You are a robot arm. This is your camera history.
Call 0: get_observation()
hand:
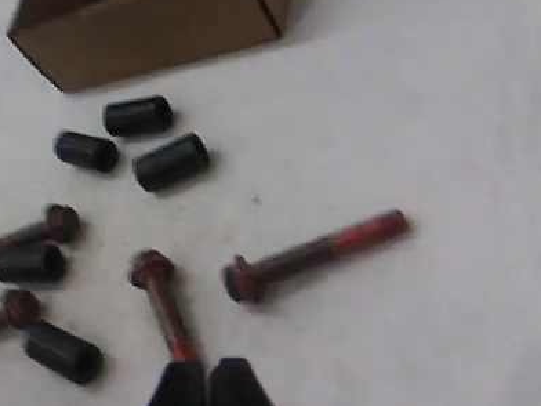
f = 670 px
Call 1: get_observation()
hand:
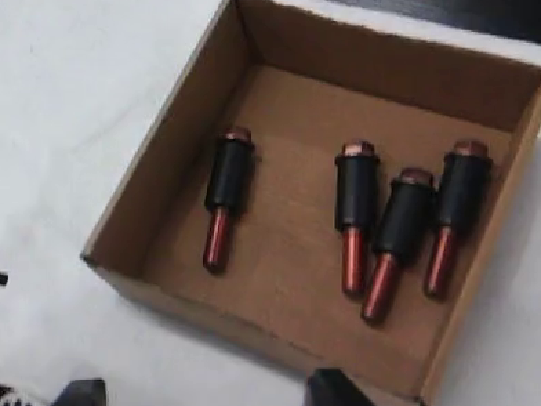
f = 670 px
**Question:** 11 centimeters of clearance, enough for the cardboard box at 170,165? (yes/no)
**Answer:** No.

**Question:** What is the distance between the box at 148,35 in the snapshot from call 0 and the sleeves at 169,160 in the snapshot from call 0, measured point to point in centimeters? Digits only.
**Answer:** 8.1

